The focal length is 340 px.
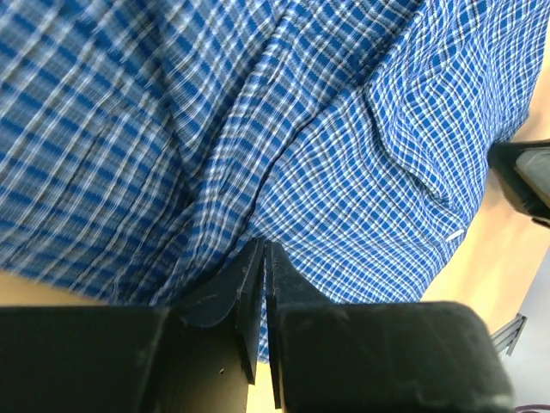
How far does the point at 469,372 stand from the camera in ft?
0.098

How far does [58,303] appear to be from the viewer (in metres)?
0.102

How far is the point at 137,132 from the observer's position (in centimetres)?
9.8

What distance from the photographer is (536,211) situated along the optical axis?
270 mm

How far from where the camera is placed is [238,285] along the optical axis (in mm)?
96

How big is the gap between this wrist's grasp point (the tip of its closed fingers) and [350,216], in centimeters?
4.4

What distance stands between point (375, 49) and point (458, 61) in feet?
0.208

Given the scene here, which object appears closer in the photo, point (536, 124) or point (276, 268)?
point (276, 268)

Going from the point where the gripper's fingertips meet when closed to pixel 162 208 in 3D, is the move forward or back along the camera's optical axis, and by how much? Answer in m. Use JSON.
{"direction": "back", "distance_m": 0.038}

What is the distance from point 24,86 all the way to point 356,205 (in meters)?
0.128

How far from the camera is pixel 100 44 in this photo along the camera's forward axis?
8.6 cm

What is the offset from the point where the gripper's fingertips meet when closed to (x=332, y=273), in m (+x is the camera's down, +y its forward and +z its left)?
(0.015, 0.021, -0.034)

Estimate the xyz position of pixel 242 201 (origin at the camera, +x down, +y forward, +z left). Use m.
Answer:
(-0.003, 0.123, 0.013)

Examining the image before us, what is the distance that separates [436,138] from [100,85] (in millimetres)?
160

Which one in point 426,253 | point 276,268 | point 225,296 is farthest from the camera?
point 426,253

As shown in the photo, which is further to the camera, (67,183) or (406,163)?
(406,163)

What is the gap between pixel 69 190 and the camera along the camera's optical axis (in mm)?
92

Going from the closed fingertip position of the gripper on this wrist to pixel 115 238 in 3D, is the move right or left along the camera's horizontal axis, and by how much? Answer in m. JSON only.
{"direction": "left", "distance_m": 0.045}

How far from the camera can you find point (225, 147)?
10.9cm

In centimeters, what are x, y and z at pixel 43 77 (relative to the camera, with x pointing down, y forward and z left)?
(-3.2, 8.0, 5.6)

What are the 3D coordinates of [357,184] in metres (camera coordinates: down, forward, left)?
(-0.012, 0.154, -0.036)

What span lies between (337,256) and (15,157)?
0.433ft

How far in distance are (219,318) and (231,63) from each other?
7.6 centimetres

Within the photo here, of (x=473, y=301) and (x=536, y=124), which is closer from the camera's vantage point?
(x=536, y=124)

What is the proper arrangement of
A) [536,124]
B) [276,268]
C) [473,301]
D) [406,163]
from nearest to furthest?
[276,268]
[406,163]
[536,124]
[473,301]

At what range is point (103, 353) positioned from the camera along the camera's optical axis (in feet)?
0.105
